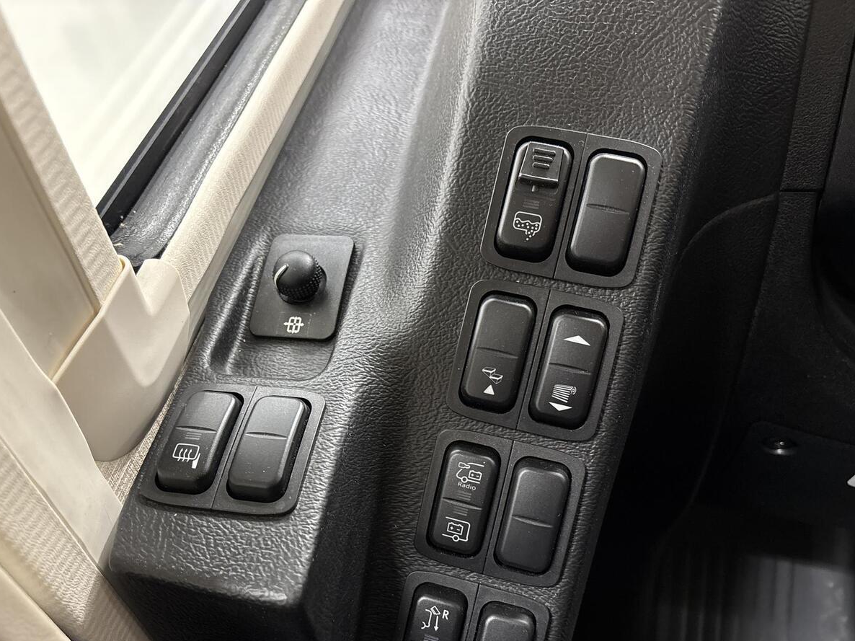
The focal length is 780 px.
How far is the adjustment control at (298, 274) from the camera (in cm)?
34.6
